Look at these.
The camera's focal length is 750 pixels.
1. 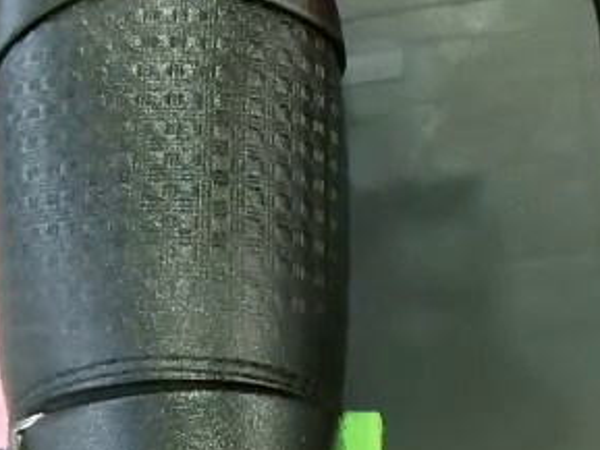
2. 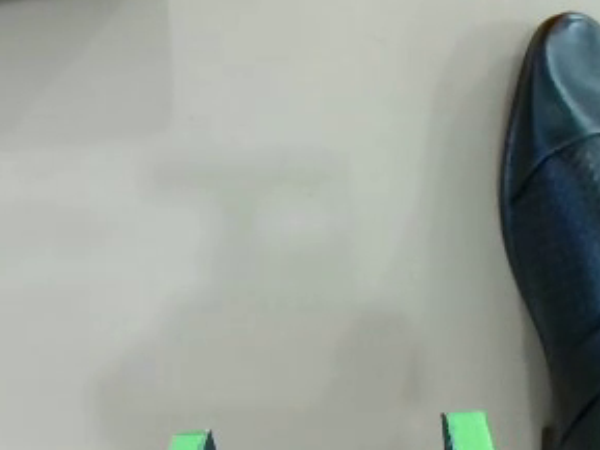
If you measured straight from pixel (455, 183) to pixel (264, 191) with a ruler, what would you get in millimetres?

89

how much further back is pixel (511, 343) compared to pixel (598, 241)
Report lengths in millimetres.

54

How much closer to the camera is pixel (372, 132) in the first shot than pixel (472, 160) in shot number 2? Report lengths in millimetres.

69

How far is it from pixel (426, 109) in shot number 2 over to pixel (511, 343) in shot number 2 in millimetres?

119

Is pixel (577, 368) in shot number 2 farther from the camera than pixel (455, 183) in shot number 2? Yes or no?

no

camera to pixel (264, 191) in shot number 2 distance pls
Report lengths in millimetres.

337

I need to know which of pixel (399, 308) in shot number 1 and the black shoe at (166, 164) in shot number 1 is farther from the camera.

pixel (399, 308) in shot number 1

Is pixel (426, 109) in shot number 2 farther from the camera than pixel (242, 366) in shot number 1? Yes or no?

yes

